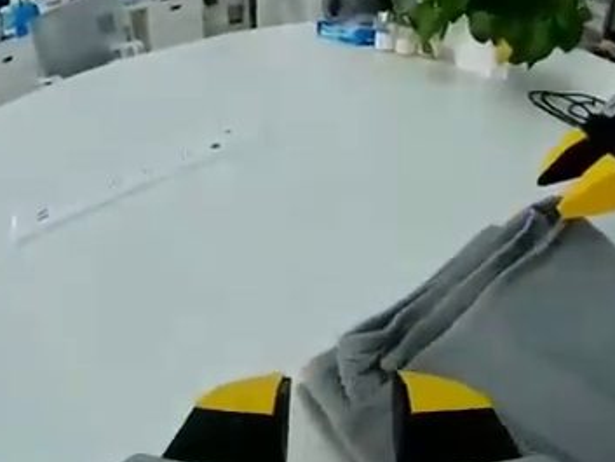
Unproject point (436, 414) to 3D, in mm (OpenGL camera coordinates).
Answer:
(30, -46, -80)

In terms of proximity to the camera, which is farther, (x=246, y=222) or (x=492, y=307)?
(x=246, y=222)

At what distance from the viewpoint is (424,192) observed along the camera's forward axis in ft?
1.04

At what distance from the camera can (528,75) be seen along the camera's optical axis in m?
0.66

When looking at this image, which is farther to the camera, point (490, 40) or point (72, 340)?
point (490, 40)

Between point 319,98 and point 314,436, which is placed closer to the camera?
point 314,436

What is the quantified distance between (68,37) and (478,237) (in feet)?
7.64

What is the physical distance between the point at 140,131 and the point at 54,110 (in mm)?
272

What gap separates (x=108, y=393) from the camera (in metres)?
0.18

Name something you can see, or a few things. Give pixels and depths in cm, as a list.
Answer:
- rumpled grey towel (544, 333): 15.6 cm
- white table (161, 290): 23.9 cm

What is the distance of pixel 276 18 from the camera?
3.00 m

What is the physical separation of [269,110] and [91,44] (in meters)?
2.01

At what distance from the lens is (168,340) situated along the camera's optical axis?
0.21 m

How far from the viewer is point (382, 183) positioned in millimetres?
328

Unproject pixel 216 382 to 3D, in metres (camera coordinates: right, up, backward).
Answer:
(-0.052, -0.084, -0.190)

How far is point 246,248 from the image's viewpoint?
0.27 meters

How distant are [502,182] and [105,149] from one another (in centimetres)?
45.3

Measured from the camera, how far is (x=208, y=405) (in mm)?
88
